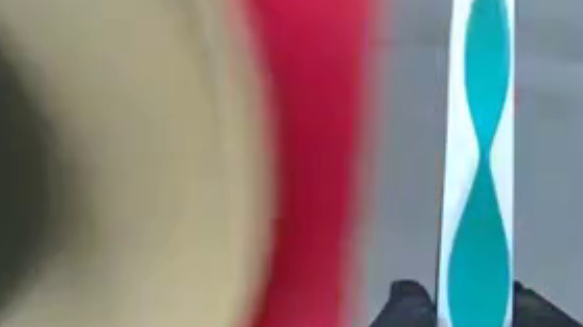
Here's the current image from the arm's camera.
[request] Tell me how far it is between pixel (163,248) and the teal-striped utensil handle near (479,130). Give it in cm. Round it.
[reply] 18 cm.
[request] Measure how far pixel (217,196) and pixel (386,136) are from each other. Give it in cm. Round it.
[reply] 6 cm.
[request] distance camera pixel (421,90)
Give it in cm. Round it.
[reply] 18 cm.
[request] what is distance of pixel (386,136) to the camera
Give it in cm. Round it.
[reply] 19 cm.
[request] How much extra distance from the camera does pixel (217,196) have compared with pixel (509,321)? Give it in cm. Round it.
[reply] 14 cm.
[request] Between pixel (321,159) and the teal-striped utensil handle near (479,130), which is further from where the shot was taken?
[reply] Pixel (321,159).
